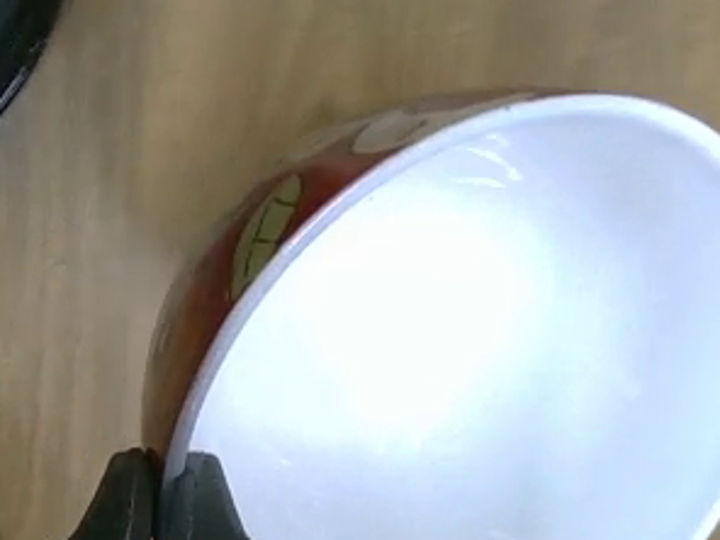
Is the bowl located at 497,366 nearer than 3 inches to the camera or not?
No
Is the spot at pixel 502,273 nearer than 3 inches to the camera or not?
No
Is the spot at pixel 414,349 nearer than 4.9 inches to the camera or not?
No
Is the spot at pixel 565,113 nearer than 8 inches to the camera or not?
Yes
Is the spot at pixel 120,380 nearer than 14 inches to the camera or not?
Yes
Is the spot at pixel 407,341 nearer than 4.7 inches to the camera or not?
No
